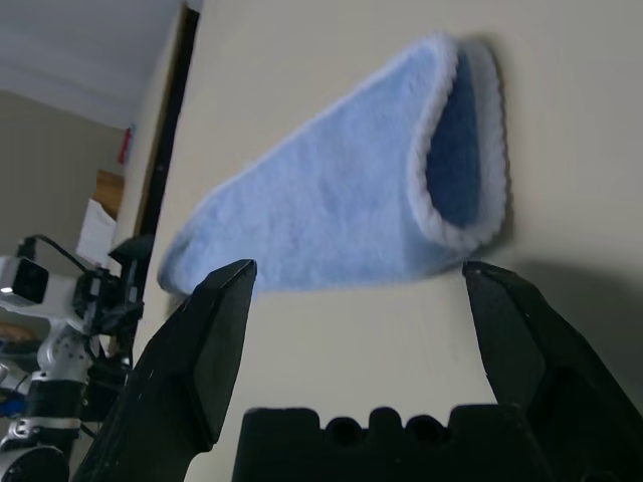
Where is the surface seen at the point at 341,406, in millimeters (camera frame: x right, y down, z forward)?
(13, 85, 203)

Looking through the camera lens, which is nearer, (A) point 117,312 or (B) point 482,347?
(B) point 482,347

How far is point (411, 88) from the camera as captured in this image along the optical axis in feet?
0.627

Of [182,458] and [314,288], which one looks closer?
[182,458]

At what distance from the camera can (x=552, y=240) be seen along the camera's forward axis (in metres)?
0.128

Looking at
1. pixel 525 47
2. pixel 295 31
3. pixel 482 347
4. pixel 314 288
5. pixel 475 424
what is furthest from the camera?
pixel 295 31

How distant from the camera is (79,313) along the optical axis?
443 mm

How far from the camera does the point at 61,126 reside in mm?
2552

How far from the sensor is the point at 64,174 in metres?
2.492

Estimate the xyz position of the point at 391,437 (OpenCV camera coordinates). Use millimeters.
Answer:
(12, 31, 63)

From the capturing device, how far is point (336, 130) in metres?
0.243

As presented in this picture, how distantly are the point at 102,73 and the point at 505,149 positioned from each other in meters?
2.694

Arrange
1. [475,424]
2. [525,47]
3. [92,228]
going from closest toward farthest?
1. [475,424]
2. [525,47]
3. [92,228]

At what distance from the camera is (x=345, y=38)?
0.276 metres

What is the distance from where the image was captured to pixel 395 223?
0.185 metres

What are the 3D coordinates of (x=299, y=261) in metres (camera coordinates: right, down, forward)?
(-0.010, 0.013, 0.251)

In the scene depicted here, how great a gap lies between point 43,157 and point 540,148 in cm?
296.6

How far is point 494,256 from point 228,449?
0.261 m

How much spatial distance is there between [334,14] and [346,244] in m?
0.196

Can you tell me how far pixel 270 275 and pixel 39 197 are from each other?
105.95 inches

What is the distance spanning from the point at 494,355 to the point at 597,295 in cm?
4.1

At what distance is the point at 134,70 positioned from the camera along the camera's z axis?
227.2 centimetres

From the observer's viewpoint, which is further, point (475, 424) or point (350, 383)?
point (350, 383)
